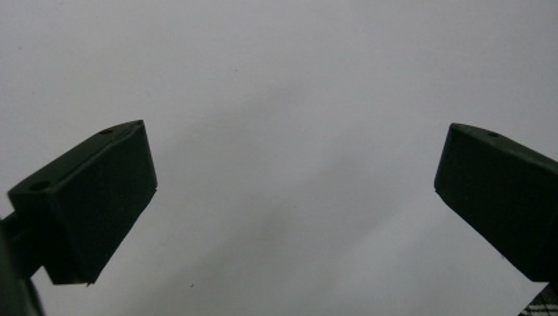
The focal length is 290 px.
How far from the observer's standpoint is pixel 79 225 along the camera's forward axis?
0.059m

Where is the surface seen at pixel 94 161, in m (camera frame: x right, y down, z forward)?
(-0.041, 0.001, 0.063)

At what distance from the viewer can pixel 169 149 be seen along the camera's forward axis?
6.74 inches

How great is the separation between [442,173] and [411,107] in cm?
11.4

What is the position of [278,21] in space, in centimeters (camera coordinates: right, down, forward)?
(-0.1, -10.7, 22.3)

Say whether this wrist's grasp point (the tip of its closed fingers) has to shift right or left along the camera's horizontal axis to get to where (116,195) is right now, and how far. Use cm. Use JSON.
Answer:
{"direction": "left", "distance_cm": 4.5}

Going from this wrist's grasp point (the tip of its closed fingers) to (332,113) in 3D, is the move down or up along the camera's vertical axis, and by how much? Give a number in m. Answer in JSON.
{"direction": "up", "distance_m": 0.024}

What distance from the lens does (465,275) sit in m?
0.140

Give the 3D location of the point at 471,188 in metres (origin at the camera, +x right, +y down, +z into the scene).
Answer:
(0.052, 0.008, 0.076)

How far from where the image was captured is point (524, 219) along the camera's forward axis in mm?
62

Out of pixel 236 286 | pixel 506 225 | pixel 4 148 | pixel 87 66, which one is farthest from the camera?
pixel 87 66

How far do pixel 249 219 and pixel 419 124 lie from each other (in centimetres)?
12.1

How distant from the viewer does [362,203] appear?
157 millimetres

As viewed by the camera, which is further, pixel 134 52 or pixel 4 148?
pixel 134 52

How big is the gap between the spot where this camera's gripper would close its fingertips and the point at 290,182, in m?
0.057

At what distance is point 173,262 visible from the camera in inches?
5.60

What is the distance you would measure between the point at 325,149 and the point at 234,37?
114 millimetres

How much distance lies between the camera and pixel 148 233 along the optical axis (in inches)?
5.84

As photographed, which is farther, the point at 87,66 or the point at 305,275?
the point at 87,66

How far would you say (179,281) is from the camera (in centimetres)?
13.8

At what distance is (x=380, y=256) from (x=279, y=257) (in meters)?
0.051

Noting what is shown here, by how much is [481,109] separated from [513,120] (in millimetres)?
21

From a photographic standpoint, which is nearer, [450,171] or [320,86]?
[450,171]

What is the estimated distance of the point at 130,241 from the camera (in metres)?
0.146

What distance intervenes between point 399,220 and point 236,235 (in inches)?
3.43

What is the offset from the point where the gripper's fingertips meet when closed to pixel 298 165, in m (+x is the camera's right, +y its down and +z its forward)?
(0.006, 0.009, 0.059)

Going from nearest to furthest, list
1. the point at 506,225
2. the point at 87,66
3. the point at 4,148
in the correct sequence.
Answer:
the point at 506,225 < the point at 4,148 < the point at 87,66
